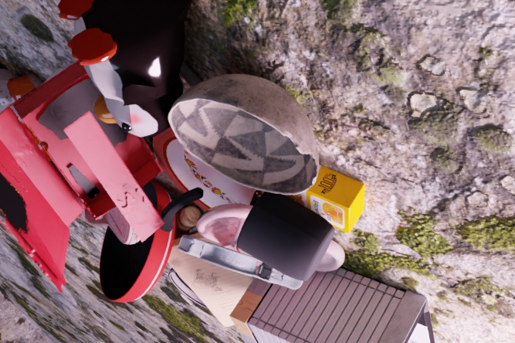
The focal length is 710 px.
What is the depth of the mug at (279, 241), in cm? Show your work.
Opposite edges: (248, 213), (323, 256)
Actual span parallel to the image plane ≈ 10.8 cm
Apparent span = √((323 − 248)² + (256 − 213)²) = 86 px
Distance = focal length × actual span ÷ apparent span = 710 × 10.8 ÷ 86 = 89.2 cm
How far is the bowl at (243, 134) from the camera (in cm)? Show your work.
Opposite edges: (178, 98), (315, 181)
Actual span parallel to the image plane ≈ 18.1 cm
Apparent span = √((315 − 178)² + (181 − 98)²) = 160 px
Distance = focal length × actual span ÷ apparent span = 710 × 18.1 ÷ 160 = 80.3 cm
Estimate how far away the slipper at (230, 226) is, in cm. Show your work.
Opposite edges: (199, 218), (345, 254)
Actual span parallel to the image plane ≈ 20.9 cm
Apparent span = √((345 − 199)² + (254 − 218)²) = 150 px
Distance = focal length × actual span ÷ apparent span = 710 × 20.9 ÷ 150 = 98.9 cm
